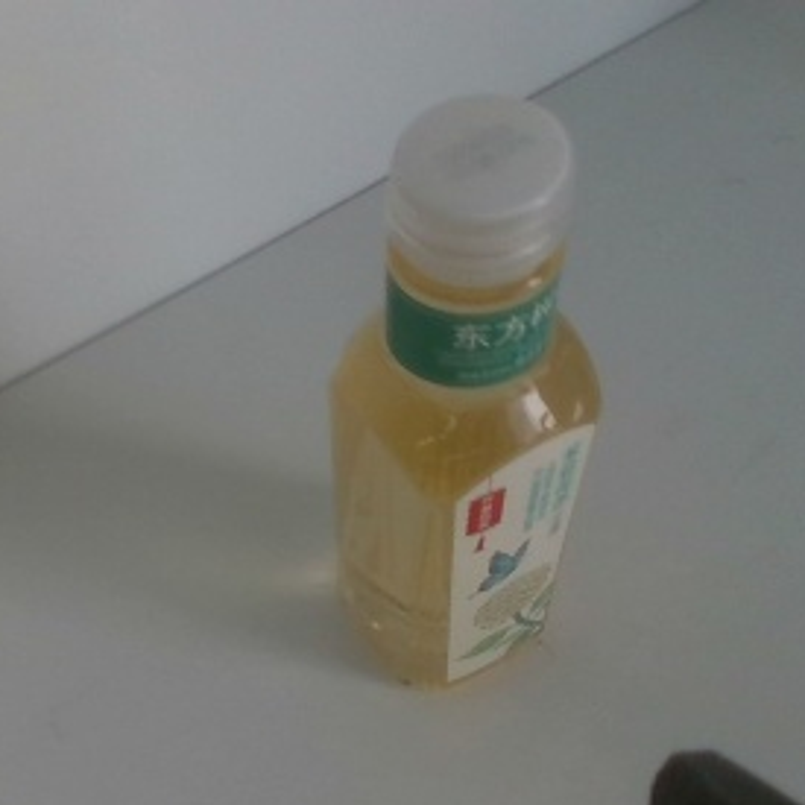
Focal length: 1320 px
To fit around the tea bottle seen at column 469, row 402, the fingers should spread 6.9 cm.
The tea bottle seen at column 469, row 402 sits 32.5 cm from the camera.
